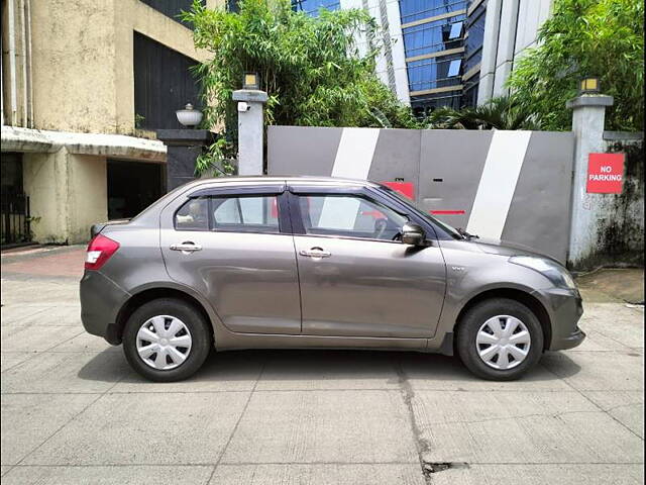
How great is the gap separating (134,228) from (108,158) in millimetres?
12480

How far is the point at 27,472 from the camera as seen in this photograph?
326cm

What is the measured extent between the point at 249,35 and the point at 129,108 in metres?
7.25

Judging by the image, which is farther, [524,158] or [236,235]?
[524,158]

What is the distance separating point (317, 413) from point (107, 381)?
6.56 ft

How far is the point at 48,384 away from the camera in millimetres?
4703

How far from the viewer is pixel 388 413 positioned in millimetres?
3998

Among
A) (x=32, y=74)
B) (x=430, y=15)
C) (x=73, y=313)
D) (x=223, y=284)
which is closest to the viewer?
(x=223, y=284)

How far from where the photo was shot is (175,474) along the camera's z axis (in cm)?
324

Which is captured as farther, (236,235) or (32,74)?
(32,74)

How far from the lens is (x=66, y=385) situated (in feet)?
15.4

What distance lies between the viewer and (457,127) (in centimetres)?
1226

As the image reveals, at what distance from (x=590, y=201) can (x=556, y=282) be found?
481 centimetres

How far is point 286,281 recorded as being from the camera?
4520 millimetres

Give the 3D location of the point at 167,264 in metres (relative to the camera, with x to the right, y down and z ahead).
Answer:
(-1.31, 0.18, 4.55)

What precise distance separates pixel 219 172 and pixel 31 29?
8.60 metres

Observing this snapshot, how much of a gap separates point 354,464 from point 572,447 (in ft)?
4.71

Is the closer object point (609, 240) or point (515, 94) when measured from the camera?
point (609, 240)

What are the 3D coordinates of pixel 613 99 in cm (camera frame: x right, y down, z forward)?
(464, -228, 866)

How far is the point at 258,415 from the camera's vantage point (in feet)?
13.1

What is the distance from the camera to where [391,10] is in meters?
45.5

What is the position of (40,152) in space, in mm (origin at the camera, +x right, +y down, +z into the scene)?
(-7040, -2254, 13516)

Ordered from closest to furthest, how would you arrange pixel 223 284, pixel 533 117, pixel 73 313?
pixel 223 284 < pixel 73 313 < pixel 533 117
